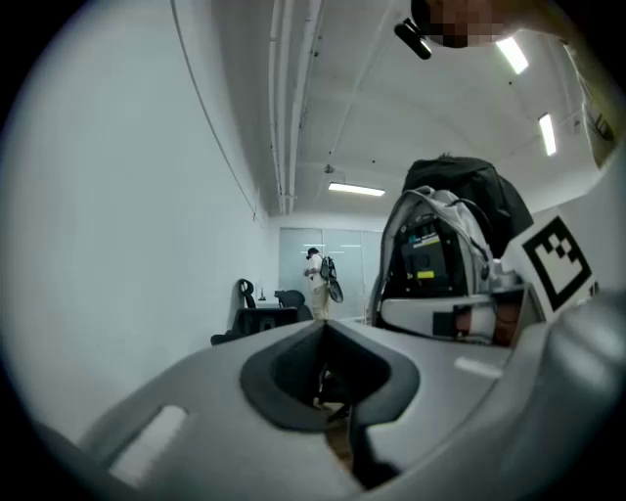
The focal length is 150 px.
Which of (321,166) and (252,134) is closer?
(252,134)

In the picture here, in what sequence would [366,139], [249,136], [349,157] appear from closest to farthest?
1. [249,136]
2. [366,139]
3. [349,157]

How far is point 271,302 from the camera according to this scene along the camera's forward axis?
1.982 metres

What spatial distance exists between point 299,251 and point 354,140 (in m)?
2.542

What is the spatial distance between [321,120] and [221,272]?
8.619ft

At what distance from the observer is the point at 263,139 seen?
2.069 meters

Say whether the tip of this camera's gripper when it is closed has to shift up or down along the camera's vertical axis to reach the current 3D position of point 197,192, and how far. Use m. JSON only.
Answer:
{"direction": "up", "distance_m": 0.403}

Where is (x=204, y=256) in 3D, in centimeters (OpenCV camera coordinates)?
(-75.7, 5.0, 85.4)

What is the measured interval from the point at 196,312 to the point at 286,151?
75.69 inches

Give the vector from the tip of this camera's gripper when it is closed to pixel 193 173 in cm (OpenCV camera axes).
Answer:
(-73.4, -49.6, 54.6)

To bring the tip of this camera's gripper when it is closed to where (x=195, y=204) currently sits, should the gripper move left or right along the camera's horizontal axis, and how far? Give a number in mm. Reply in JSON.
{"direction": "left", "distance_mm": 743}

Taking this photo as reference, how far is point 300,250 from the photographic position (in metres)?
3.301

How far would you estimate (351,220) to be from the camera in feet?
12.018

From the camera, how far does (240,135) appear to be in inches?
47.55

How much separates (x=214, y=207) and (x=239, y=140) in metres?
0.848

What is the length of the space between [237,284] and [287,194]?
181.6cm

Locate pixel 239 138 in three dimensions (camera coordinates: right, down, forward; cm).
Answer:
(-80.2, -113.7, 119.8)

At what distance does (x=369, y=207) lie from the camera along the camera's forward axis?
148.19 inches

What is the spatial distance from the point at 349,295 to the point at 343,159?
3019 mm

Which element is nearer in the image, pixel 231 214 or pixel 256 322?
pixel 256 322

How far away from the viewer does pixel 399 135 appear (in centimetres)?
213.7

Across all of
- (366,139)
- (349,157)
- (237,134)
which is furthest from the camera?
(349,157)

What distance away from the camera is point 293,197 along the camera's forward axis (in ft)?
8.550

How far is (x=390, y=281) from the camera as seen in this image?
0.474 metres

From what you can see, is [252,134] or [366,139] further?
[366,139]

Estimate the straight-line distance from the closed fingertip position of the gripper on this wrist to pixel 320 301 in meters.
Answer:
2.269

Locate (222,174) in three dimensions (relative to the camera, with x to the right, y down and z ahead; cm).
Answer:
(-77.3, -60.9, 100.8)
